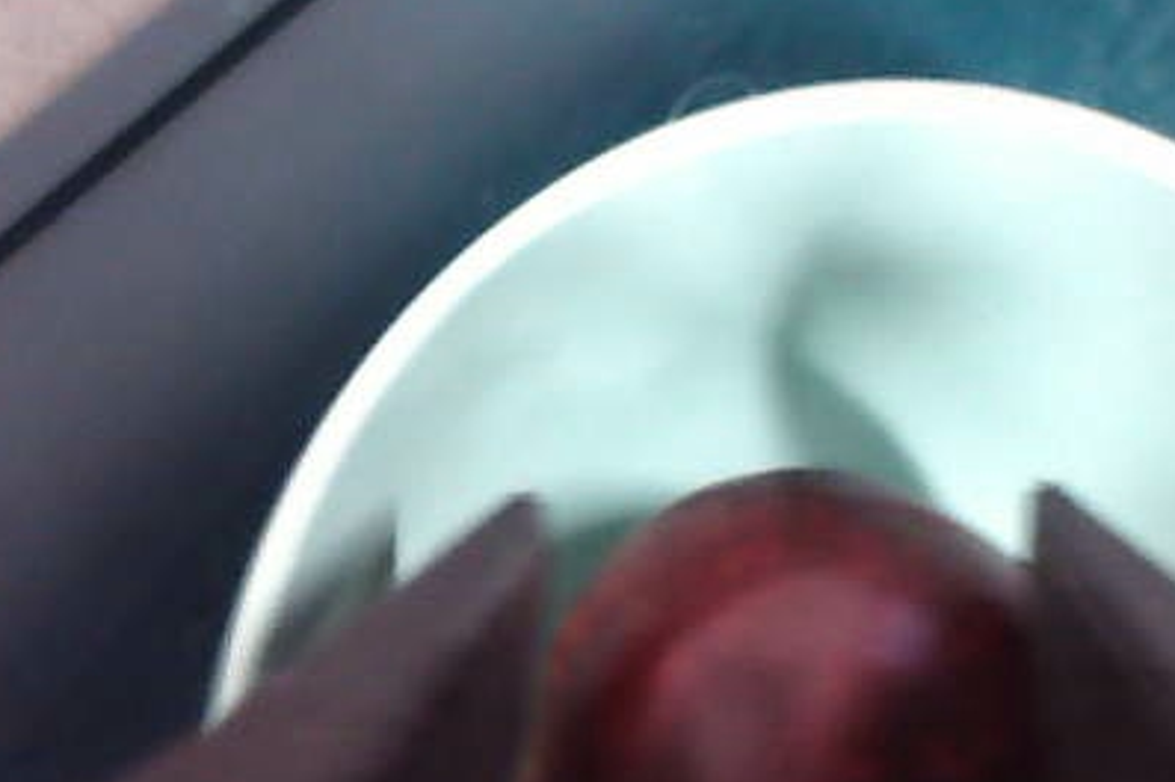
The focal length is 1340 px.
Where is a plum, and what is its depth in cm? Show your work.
Pixel: (797, 706)
Edge pixels: (543, 693), (1037, 693)
Span in the image = 1037 - 543 = 494 px
True span ~ 4.0 cm
Distance from the camera = focal length * true span / span in the image = 1340 * 4.0 / 494 = 10.9 cm
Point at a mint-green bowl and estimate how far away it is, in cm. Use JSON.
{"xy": [1152, 324], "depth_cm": 14.1}
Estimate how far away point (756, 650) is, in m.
0.104
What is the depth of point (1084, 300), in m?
0.145
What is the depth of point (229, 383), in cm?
17.2
